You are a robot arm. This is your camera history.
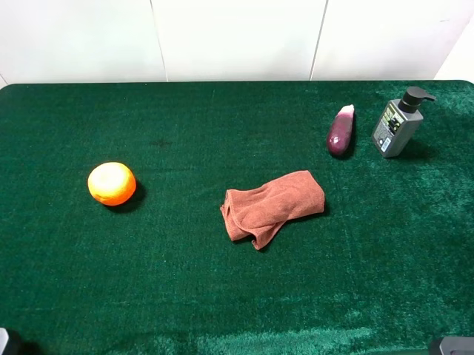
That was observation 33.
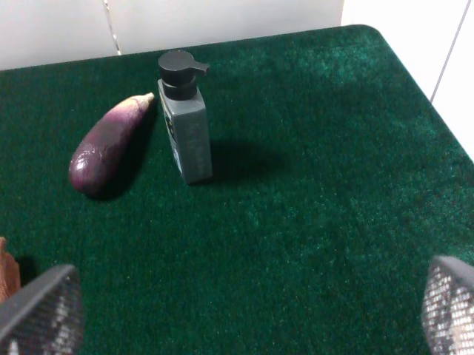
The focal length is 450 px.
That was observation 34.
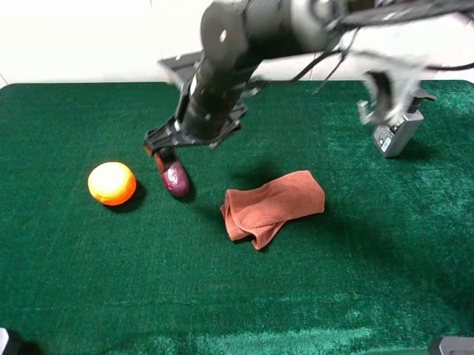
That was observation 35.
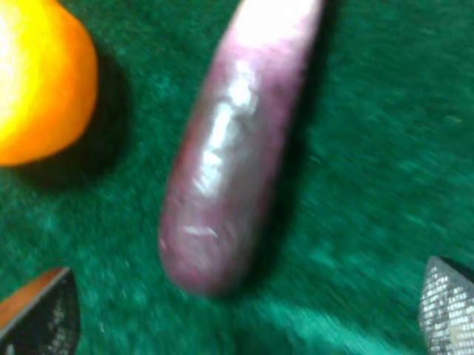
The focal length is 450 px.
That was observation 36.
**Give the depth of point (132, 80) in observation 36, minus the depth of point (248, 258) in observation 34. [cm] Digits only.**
-22.3

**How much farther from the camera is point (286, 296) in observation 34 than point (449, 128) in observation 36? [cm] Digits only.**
21.7

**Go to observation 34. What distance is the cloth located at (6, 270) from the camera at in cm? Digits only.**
39.8

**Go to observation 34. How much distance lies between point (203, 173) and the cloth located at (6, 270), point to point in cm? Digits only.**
20.7

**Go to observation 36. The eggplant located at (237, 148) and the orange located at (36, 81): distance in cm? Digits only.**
7.5

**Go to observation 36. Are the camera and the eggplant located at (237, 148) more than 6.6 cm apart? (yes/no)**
yes

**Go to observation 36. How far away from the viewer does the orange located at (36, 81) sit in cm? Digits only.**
16.2

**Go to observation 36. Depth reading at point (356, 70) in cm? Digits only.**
19.3

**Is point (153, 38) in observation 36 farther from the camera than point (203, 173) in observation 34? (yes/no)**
no

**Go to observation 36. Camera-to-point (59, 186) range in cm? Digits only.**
21.3

